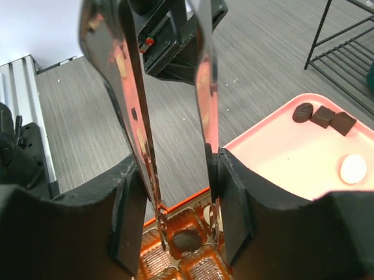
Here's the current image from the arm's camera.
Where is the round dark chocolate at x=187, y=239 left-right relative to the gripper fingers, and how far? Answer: Right by 0.2 centimetres.
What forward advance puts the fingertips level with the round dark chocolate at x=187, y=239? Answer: About 0.8 centimetres.
